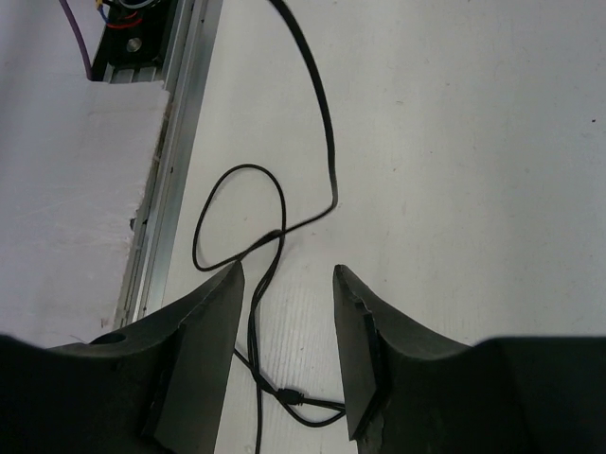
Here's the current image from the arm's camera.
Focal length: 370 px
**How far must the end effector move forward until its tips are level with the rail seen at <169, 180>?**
7.8 in

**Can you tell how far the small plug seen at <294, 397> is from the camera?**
11.2 in

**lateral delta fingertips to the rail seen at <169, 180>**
Left 5.2 in

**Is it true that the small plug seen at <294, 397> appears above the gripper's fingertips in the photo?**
No

